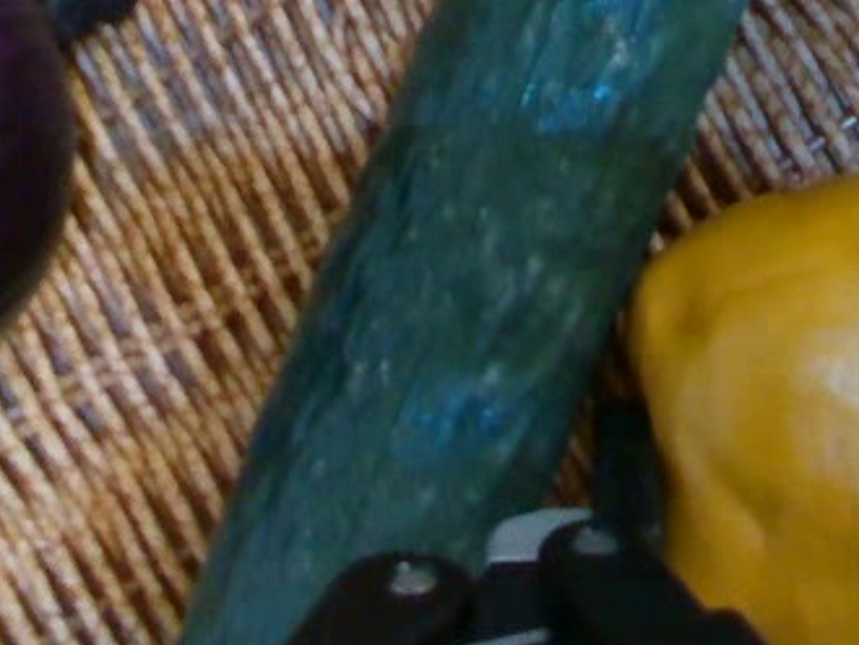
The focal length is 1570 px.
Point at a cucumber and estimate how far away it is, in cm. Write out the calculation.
Location: (527, 157)
Opposite edges: (360, 180), (627, 290)
Span in pixels = √((627 - 360)² + (290 - 180)²) = 289 px
Actual span ≈ 3.8 cm
Depth = focal length · actual span / span in pixels = 1570 · 3.8 / 289 = 20.6 cm
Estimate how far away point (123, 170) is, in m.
0.24
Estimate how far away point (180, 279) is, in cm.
24.1
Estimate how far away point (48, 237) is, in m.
0.20
